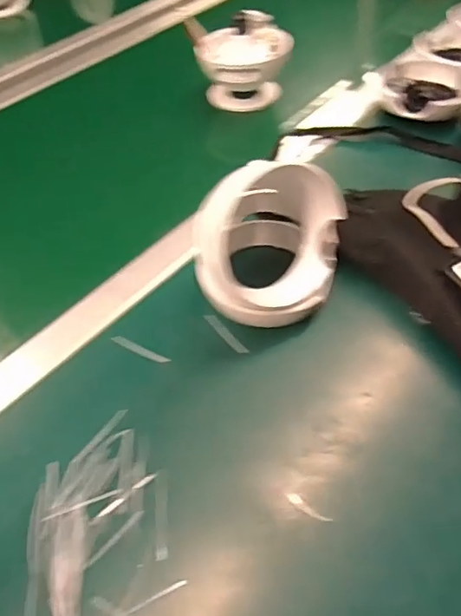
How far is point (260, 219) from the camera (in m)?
0.400
